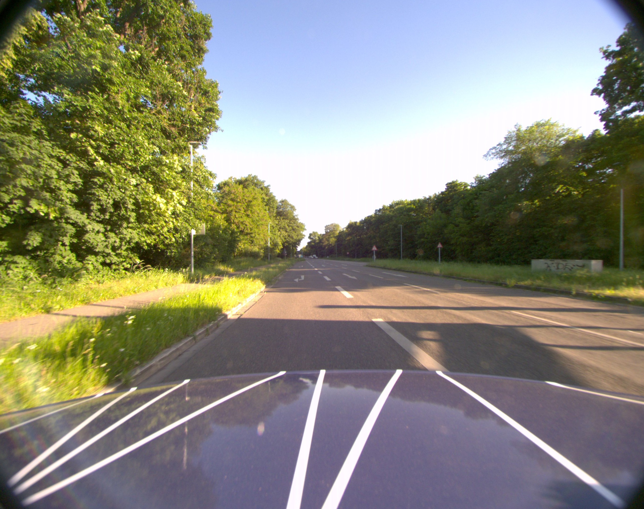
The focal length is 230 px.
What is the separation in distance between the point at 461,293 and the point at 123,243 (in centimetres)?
1391

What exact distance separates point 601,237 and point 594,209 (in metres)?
3.44

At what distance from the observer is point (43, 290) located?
698 cm

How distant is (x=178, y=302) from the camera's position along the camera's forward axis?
6562 mm

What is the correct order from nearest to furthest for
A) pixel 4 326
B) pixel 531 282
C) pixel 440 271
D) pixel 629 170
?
pixel 4 326
pixel 531 282
pixel 440 271
pixel 629 170

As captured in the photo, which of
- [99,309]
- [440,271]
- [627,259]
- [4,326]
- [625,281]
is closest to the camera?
[4,326]

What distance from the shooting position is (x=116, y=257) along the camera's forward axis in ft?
32.9

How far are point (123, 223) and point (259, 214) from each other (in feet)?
115

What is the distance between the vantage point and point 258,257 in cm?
3863

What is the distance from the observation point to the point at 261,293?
10.5 metres

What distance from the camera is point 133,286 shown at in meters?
9.76

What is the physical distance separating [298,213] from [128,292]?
62.4m

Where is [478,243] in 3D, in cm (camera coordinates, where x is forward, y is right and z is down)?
(3218, 2214, -188)

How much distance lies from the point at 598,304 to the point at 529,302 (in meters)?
1.57

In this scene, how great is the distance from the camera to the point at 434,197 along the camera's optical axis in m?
55.4

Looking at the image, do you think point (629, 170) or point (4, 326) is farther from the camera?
point (629, 170)

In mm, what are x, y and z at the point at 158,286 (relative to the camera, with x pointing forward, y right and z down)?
(10163, -7386, 1345)

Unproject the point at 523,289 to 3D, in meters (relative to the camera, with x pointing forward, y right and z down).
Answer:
(8.90, 7.87, 1.29)

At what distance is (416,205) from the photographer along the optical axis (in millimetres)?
54301

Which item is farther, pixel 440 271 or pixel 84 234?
pixel 440 271

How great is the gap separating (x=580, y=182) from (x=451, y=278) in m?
27.1

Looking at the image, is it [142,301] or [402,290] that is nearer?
[142,301]

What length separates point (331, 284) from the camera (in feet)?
42.4
